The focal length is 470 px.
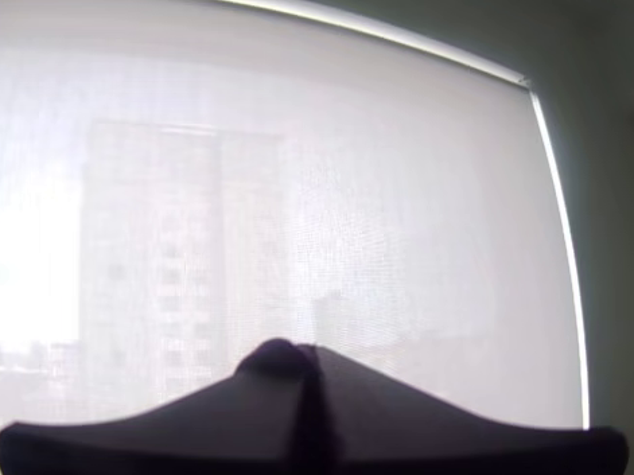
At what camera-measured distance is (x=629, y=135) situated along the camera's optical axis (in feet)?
4.018

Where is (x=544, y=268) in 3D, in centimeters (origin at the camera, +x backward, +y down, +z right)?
(-91.5, 6.6, 49.0)

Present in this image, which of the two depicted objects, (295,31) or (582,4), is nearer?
(295,31)

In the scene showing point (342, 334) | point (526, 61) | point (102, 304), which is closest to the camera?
point (102, 304)

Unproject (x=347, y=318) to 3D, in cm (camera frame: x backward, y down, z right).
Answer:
(-70.9, 12.4, 4.8)

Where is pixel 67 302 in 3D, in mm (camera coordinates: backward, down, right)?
(-552, 86, -331)

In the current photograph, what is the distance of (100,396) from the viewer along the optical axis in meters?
0.540

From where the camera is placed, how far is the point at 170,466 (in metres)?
0.038

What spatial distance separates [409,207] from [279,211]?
24.1 cm

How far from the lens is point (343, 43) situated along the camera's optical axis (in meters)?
0.831

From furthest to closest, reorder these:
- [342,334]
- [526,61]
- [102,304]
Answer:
[526,61] → [342,334] → [102,304]

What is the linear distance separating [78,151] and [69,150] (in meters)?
0.015

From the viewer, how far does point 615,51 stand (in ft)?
4.175

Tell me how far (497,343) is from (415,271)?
9.04 inches

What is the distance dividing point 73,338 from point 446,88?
0.827 metres

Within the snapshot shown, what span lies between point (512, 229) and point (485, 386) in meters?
0.324

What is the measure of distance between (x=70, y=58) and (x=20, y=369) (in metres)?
0.470

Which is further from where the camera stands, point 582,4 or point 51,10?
point 582,4

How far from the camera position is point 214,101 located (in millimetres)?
700

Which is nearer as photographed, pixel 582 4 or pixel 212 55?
pixel 212 55

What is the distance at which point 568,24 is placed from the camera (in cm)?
121.4

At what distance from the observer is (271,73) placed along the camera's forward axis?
752 millimetres

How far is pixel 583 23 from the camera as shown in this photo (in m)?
1.278
